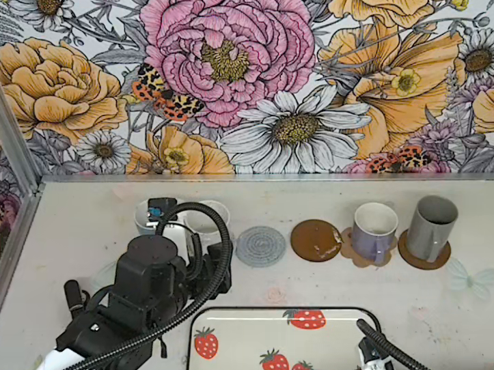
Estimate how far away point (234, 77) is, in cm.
108.7
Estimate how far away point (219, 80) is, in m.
1.087
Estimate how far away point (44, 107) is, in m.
1.137
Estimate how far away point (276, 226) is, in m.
1.169
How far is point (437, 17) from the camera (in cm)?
98.5
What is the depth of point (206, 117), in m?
1.159
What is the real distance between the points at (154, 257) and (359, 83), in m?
0.700
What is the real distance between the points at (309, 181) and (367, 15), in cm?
42.3
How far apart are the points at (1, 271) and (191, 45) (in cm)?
63.6
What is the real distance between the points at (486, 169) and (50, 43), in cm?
103.7
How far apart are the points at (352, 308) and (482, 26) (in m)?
0.599
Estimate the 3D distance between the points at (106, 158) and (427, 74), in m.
0.759
